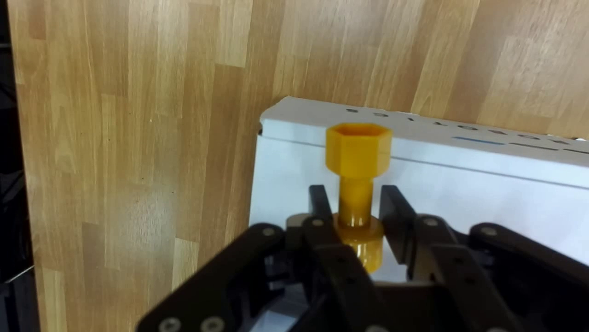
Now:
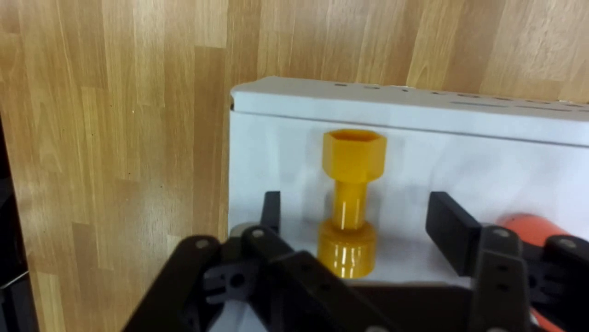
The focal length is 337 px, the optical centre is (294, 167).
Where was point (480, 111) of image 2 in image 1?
[480, 151]
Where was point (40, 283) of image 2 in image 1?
[45, 279]
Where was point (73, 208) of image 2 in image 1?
[84, 209]
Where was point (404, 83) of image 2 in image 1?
[408, 110]
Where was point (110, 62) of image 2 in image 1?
[132, 73]
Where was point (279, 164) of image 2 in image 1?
[299, 185]
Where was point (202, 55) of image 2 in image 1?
[222, 73]
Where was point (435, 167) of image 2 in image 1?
[438, 196]
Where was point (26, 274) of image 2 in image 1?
[31, 269]
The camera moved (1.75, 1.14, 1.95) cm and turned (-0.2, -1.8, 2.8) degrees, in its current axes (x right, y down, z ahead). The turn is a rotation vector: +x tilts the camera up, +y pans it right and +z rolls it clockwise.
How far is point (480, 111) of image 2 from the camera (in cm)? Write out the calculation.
Match in image 1: (480, 151)
Lens distortion: small
With the camera's turn undone = (480, 151) rotated by (0.2, 1.8, -2.8) degrees = (493, 140)
Parallax in y = 140 - 111 = 29 px
Pixels from centre = 140 - 167 = -27 px
Depth = (focal length * move down - pixels from centre * move ahead) / parallax = (337 * 1.14 - (-27) * 1.95) / 29 = (384.18 - (-52.65)) / 29 = 436.83 / 29 = 15.1 cm
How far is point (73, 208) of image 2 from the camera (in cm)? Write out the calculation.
Match in image 1: (84, 209)
Lens distortion: small
With the camera's turn undone = (84, 209) rotated by (0.2, 1.8, -2.8) degrees = (101, 217)
Parallax in x = 101 - 73 = 28 px
Pixels from centre = 101 - 294 = -193 px
Depth = (focal length * move right - pixels from centre * move ahead) / parallax = (337 * 1.75 - (-193) * 1.95) / 28 = (589.75 - (-376.35)) / 28 = 966.1 / 28 = 34.5 cm
